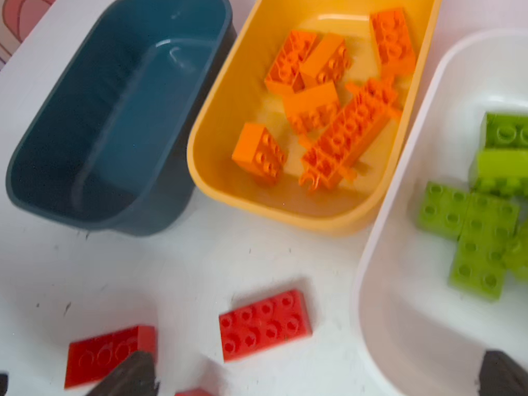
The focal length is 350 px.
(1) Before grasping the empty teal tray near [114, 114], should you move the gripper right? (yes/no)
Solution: no
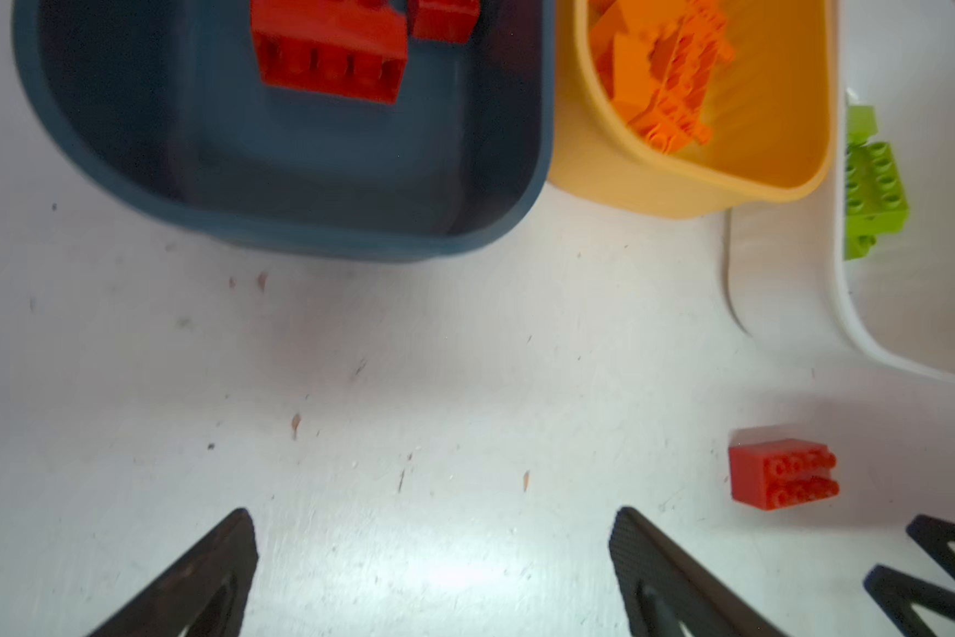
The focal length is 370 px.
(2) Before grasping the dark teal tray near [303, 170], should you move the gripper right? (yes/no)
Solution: no
